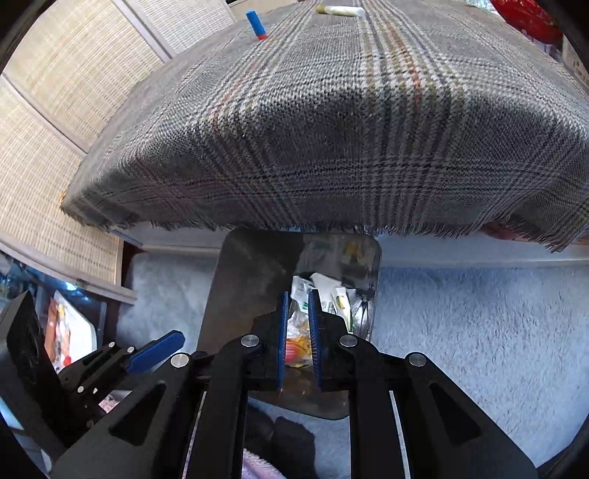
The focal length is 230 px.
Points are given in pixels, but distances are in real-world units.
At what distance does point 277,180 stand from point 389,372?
5.98 inches

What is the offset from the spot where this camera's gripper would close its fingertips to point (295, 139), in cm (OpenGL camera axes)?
(-0.1, 10.0, -0.1)

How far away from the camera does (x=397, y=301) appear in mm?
396

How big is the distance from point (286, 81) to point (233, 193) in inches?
4.70

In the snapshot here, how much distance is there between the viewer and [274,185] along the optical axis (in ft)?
0.60

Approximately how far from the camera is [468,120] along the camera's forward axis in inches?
3.29

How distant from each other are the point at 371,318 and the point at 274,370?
15.2 centimetres

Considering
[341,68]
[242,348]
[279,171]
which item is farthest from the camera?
[279,171]

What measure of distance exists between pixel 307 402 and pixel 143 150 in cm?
28.4

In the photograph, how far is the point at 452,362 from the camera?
1.018 ft

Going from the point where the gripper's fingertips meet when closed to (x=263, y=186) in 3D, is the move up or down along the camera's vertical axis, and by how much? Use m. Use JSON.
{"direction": "up", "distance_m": 0.084}

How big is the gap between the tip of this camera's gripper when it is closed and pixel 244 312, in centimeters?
13.1

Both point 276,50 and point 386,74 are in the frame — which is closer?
point 386,74

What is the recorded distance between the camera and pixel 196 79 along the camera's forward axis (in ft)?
0.62

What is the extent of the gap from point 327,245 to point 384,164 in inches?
4.60

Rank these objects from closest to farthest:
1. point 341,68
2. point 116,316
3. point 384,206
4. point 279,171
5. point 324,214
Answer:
1. point 341,68
2. point 279,171
3. point 384,206
4. point 324,214
5. point 116,316

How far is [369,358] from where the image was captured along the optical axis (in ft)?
0.22

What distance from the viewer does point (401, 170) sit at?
0.14 m

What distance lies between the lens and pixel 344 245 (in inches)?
9.09

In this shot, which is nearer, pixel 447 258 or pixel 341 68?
pixel 341 68

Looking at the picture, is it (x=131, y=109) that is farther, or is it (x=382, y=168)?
(x=131, y=109)

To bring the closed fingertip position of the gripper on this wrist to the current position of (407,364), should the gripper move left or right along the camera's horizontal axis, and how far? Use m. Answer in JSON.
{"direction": "right", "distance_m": 0.039}

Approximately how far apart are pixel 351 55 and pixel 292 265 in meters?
0.20

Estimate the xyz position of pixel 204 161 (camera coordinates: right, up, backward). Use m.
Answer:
(-0.070, 0.063, -0.160)

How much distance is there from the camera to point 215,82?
0.16 meters

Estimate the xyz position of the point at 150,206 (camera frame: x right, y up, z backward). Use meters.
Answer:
(-0.196, 0.048, -0.262)

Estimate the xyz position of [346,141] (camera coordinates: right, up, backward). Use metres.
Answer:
(0.031, 0.061, -0.125)
